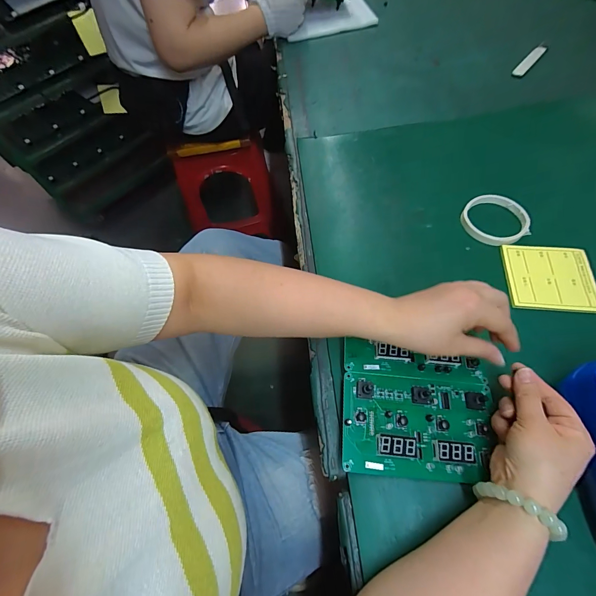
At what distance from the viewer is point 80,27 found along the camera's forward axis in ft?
2.962

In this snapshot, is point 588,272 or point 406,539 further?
point 588,272

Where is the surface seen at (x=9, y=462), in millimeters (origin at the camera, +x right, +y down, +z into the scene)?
(-140, 80, 160)

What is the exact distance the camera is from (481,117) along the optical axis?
0.603m

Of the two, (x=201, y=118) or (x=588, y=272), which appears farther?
(x=201, y=118)

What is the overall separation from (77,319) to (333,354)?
26.2cm

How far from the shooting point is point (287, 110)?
0.655m

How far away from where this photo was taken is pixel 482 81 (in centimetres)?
66.3

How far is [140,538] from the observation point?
0.192 m

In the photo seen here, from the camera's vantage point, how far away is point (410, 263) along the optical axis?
0.476m

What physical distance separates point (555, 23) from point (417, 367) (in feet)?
2.905

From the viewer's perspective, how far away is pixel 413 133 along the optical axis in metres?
0.598

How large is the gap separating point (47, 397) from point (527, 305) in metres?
0.502

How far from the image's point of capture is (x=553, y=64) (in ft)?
2.194

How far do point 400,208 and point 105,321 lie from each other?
1.445 feet

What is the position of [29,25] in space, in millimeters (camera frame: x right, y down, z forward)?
(-767, -777, 935)

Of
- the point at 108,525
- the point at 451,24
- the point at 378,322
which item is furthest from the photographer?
the point at 451,24

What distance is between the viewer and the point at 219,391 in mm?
579

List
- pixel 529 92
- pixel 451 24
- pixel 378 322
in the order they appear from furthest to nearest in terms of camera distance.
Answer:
pixel 451 24
pixel 529 92
pixel 378 322

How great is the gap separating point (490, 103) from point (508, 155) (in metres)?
0.124

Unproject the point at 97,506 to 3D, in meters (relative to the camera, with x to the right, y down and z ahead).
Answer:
(-0.115, 0.120, 0.188)

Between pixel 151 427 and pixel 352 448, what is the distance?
0.666 feet

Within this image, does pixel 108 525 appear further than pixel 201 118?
No
